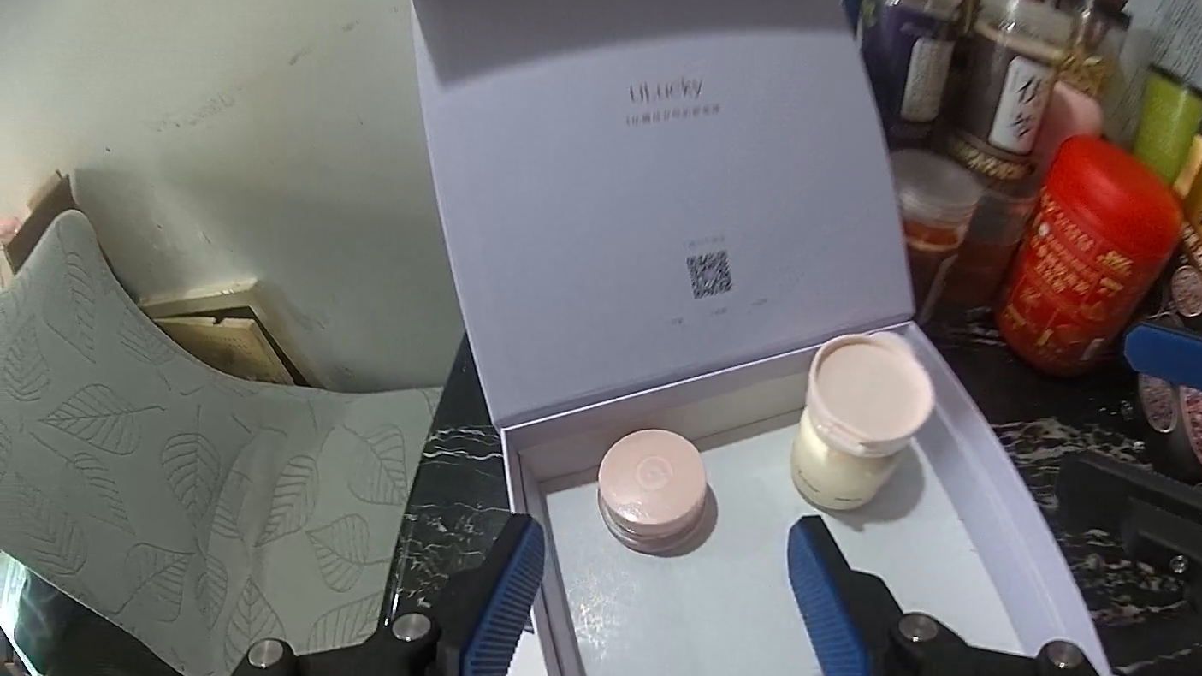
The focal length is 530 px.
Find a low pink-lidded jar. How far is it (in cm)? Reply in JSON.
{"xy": [655, 489], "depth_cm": 23.8}
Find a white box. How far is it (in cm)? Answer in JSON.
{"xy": [1010, 485], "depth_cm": 21.1}
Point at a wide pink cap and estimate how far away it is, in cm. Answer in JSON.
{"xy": [865, 425], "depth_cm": 21.1}
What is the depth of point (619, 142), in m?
0.219
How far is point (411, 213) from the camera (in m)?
0.482
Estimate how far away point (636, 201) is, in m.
0.226
